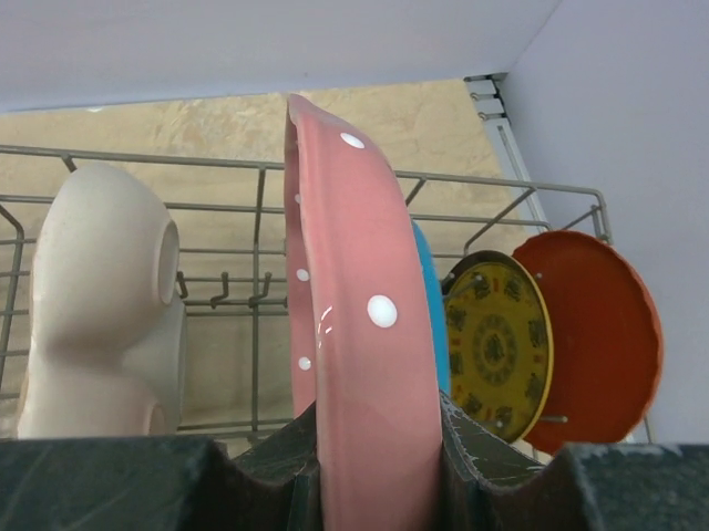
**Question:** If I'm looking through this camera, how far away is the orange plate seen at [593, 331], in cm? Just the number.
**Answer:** 33.3

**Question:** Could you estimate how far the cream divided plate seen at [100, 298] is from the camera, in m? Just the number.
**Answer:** 0.202

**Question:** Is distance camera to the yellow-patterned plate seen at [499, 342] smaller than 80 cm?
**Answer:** Yes.

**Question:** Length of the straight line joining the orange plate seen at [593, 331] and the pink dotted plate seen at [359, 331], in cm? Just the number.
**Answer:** 29.8

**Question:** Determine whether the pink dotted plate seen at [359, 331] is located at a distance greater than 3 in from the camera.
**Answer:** Yes.

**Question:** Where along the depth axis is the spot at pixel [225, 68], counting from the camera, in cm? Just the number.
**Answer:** 49.1

